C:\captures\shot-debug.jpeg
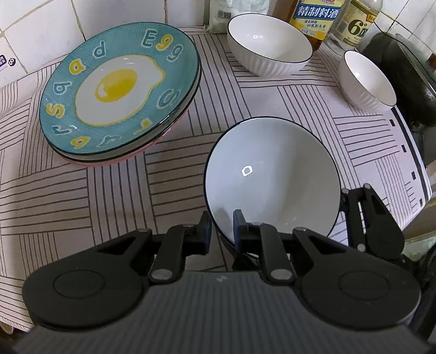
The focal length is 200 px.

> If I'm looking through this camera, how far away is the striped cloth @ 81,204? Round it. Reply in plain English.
About 18 centimetres.
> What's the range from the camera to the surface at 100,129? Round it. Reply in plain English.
Roughly 19 centimetres.
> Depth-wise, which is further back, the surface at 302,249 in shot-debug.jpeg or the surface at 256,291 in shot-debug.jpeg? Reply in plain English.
I think the surface at 302,249 in shot-debug.jpeg.
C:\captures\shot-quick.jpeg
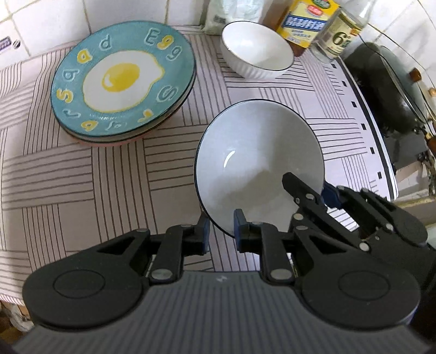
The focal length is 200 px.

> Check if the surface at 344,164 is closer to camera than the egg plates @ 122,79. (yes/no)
No.
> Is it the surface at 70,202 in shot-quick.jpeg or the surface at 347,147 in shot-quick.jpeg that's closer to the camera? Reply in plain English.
The surface at 70,202 in shot-quick.jpeg is closer.
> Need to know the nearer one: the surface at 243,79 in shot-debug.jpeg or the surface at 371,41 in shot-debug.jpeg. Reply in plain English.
The closer one is the surface at 243,79 in shot-debug.jpeg.
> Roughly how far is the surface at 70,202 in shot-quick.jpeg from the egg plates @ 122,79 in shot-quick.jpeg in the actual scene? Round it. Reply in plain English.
Around 17 centimetres, point to point.
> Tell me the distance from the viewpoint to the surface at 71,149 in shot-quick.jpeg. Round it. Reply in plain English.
Approximately 22 centimetres.
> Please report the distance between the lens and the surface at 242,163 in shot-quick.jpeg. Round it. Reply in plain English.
About 19 centimetres from the camera.
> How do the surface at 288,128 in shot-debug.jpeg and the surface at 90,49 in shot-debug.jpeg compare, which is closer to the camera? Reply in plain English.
the surface at 288,128 in shot-debug.jpeg
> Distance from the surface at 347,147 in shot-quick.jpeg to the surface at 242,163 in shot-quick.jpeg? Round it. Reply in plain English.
The distance is about 26 centimetres.
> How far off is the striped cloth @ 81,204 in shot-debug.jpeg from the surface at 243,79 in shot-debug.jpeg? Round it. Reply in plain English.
They're about 25 centimetres apart.
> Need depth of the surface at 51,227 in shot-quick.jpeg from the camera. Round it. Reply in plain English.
It's 19 centimetres away.
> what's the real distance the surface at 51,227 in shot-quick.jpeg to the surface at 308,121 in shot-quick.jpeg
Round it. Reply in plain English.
Roughly 41 centimetres in a straight line.
